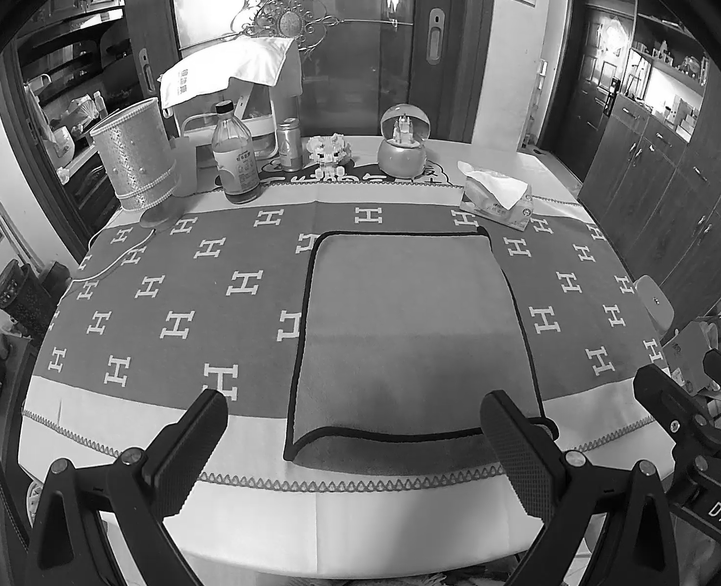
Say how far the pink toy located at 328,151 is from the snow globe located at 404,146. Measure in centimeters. About 15.0 cm.
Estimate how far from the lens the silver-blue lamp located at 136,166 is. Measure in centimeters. The silver-blue lamp located at 136,166 sits about 36.8 cm away.
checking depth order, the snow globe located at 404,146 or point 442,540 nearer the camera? Going with point 442,540.
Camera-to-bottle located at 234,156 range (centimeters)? It's roughly 44.9 cm from the lens.
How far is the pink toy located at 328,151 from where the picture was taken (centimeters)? The depth is 55.1 cm.
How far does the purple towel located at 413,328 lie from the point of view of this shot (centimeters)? Roughly 36.6 cm.
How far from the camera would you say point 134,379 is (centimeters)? Roughly 30.5 cm.
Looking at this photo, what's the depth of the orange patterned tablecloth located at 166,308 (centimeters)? Depth: 37.7 cm.
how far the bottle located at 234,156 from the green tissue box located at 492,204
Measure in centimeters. It's about 45.3 cm.
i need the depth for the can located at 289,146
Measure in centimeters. Looks like 56.4 cm.
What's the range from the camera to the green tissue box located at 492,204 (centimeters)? Approximately 48.1 cm.
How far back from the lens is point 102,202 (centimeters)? It's roughly 112.2 cm from the lens.
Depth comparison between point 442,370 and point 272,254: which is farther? The farther one is point 272,254.
